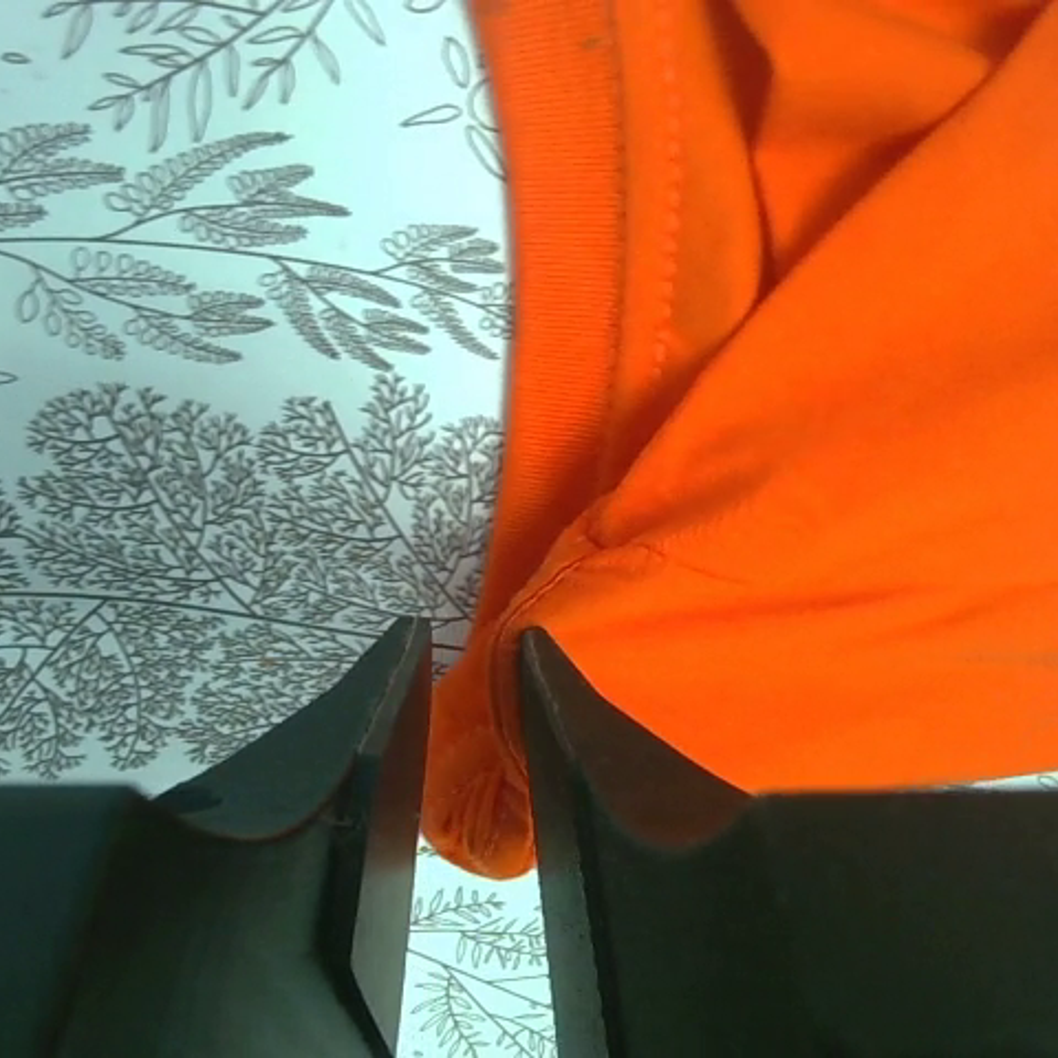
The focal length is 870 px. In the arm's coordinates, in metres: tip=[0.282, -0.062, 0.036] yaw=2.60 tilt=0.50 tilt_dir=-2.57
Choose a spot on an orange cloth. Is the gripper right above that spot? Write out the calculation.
Orange cloth: at (849, 505)
Spot straight below the gripper: (441, 579)
Error right in the picture ~ 0.075 m
Error up in the picture ~ 0.017 m
Picture right, in the arm's axes = (cos(yaw), sin(yaw)) = (cos(2.60), sin(2.60)) = (-0.857, 0.516)
Picture up, in the arm's axes = (-sin(yaw), cos(yaw)) = (-0.516, -0.857)
Move = error right * picture right + error up * picture up = 0.075 * (-0.857, 0.516) + 0.017 * (-0.516, -0.857) = (-0.073, 0.024) m
Target = tip + move = (0.282, -0.062) + (-0.073, 0.024) = (0.209, -0.038) m
Length of the move = sqrt((-0.073)**2 + 0.024**2) = 0.077 m
Lined up (within 0.02 m)? 0.077 >= 0.02, so no
